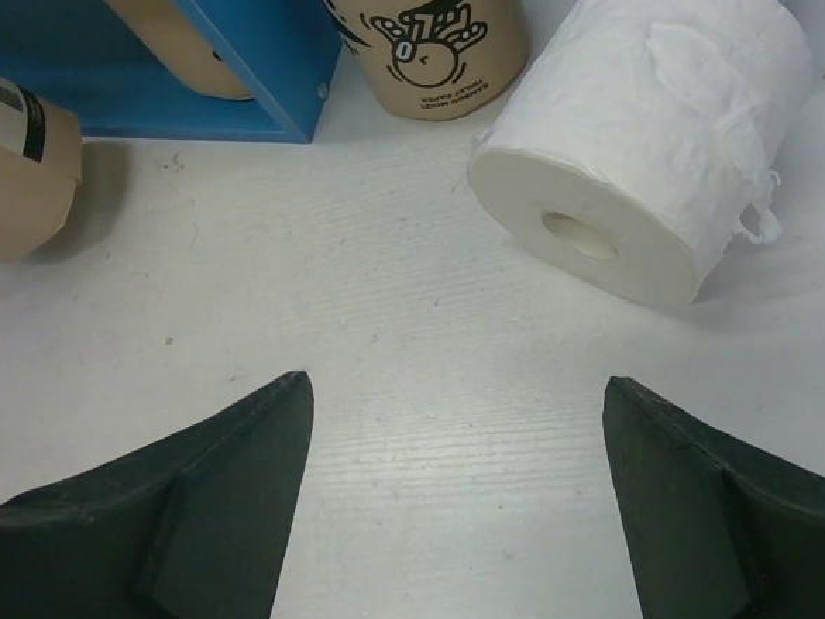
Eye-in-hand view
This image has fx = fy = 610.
[request] To end up at the printed tan roll at (433, 27), should the white roll at (619, 165) be nudged left or right?
[reply] left
[request] To put the white roll at (619, 165) at the printed tan roll at (433, 27), which way in the frame must it move? Answer with up or down.
[reply] up
